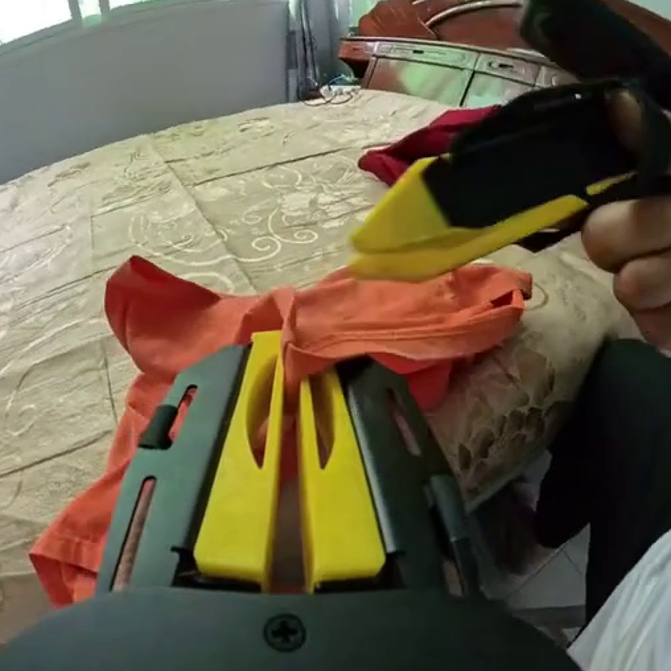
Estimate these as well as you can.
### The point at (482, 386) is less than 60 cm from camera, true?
Yep.

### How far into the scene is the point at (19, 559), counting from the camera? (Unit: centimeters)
26.2 cm.

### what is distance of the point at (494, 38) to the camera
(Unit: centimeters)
133.1 cm.

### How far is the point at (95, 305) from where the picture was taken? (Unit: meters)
0.591 m.

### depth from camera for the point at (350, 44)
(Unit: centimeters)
207.4 cm.

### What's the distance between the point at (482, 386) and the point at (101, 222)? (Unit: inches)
38.8 in.

